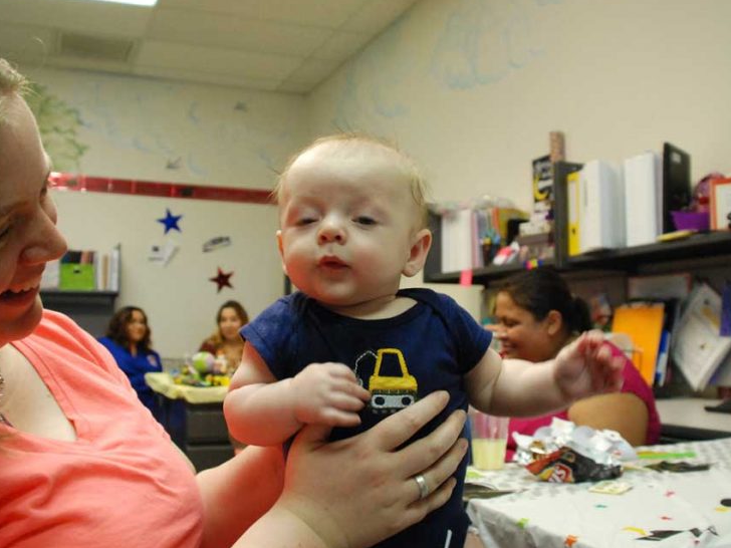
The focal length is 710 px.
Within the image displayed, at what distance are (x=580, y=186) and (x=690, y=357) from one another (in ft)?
2.89

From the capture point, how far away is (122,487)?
861 millimetres

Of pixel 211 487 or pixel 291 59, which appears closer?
pixel 211 487

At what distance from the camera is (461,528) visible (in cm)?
105

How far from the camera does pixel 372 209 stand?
103cm

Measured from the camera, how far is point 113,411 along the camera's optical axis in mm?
1005

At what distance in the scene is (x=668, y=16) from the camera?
3160 mm

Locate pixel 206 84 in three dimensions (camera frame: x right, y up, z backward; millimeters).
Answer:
(-1587, 1887, -6950)

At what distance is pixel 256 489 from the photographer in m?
1.07

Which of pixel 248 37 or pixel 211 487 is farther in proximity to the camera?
pixel 248 37

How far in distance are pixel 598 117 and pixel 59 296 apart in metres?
4.77

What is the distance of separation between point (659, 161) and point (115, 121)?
526cm

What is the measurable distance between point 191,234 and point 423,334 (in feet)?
20.2

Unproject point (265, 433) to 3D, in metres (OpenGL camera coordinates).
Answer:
(-0.13, -0.21, -0.92)

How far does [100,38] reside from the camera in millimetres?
5732

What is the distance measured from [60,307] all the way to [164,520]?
5.90 meters

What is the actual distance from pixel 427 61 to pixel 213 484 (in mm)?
4417

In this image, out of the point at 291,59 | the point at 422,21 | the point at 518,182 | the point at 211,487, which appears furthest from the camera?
the point at 291,59

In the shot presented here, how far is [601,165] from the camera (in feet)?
10.2

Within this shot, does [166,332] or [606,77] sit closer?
[606,77]

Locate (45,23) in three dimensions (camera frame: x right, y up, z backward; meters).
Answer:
(-2.50, 1.96, -5.40)

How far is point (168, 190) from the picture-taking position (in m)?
6.83

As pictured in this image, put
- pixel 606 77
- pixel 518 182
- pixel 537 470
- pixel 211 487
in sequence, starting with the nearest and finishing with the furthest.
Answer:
pixel 211 487 < pixel 537 470 < pixel 606 77 < pixel 518 182
